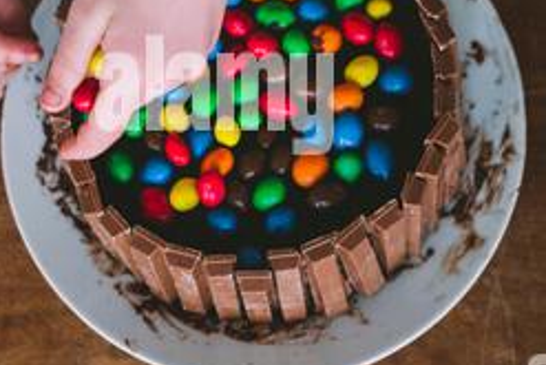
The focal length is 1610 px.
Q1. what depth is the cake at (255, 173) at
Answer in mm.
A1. 870 mm

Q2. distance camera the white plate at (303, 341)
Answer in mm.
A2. 874 mm

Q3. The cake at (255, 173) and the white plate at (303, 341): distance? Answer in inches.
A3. 3.7 in

